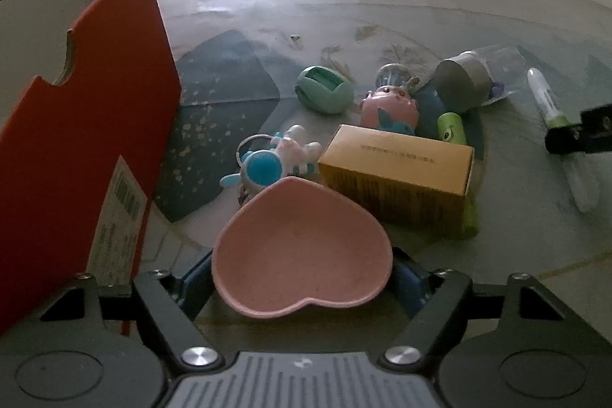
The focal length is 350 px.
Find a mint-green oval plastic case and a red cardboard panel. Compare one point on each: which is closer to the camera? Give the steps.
Mint-green oval plastic case: at (324, 90), depth ≈ 21.1 cm
Red cardboard panel: at (74, 150), depth ≈ 11.3 cm
Comparison: 11.3 < 21.1
Answer: red cardboard panel
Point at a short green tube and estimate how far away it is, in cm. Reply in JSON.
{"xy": [451, 127], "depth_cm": 19.6}
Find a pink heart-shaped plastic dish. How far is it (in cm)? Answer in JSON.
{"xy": [301, 263], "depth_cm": 14.5}
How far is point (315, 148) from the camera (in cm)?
19.1
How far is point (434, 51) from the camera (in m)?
0.27
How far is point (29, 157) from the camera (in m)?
0.09
